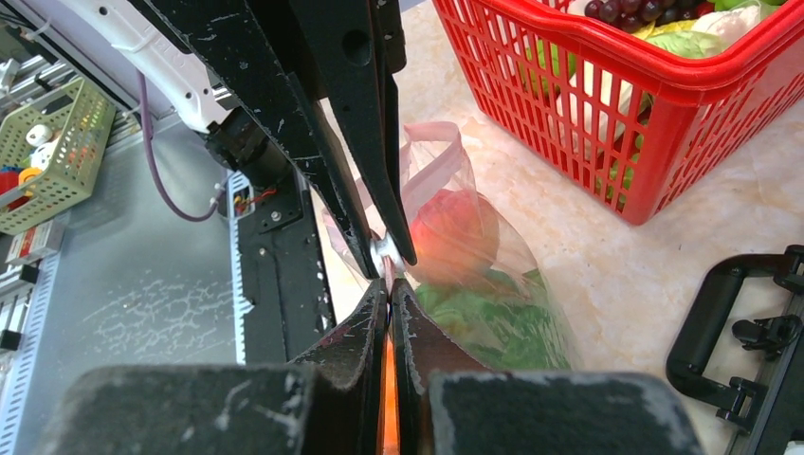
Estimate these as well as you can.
hmm, the red basket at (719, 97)... left of my hand or right? Answer: right
How far forward of the tool tip is the red basket, along the tool axis? A rough figure will do. Answer: 11 cm
